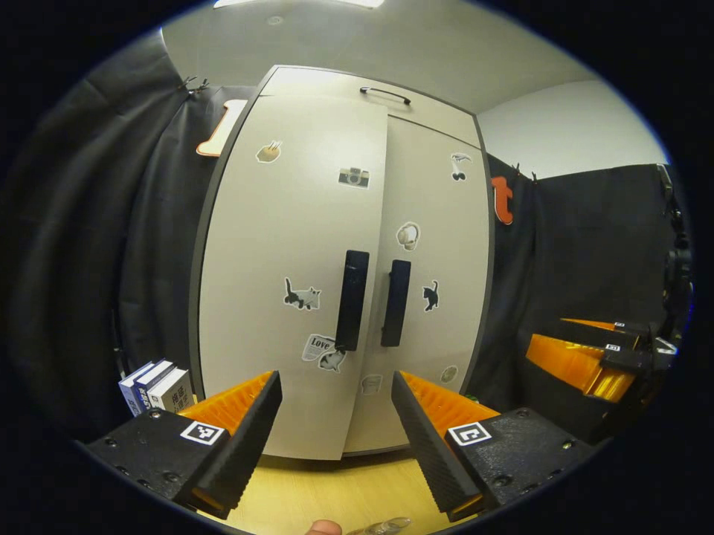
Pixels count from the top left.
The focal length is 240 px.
Guess how far the surface at (268, 275) is from the lens. Tell me briefly. The z-distance from the camera to the surface at (268, 275) is 29.6 cm.
Guess how far the surface at (429, 263) is from the lens. Tell me briefly. The z-distance from the camera to the surface at (429, 263) is 35.6 cm.
Guess how far the surface at (263, 429) is from the lens. Tell me briefly. The z-distance from the camera to the surface at (263, 429) is 8.5 cm.
Guess how far the surface at (491, 397) is from the lens. Tell me briefly. The z-distance from the camera to the surface at (491, 397) is 85.6 cm.
Guess how far the surface at (298, 147) is from the lens. Tell me briefly. The z-distance from the camera to the surface at (298, 147) is 31.0 cm.
Guess how far the surface at (478, 260) is from the lens. Tell me briefly. The z-distance from the camera to the surface at (478, 260) is 38.7 cm.
What's the camera's distance to the surface at (162, 253)? Tell me briefly. Looking through the camera, the surface at (162, 253) is about 52.9 cm away.
Distance between the surface at (429, 263) and the surface at (298, 147) please
Tell me briefly. The distance of the surface at (429, 263) from the surface at (298, 147) is about 28.4 cm.
